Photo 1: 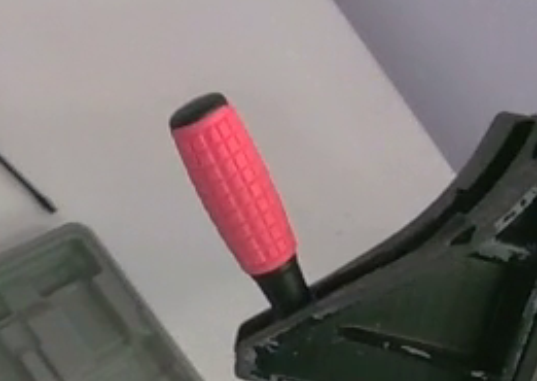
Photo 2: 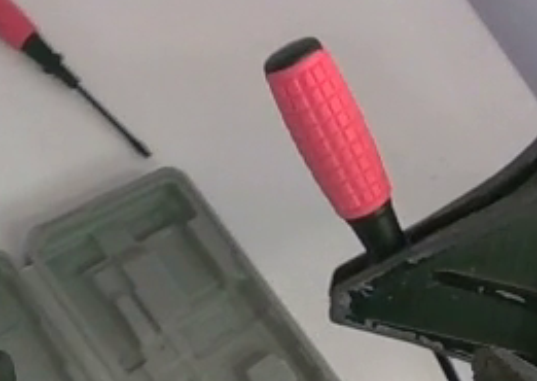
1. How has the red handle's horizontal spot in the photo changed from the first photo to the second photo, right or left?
right
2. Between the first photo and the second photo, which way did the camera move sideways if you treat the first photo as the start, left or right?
left
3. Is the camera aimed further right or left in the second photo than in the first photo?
left
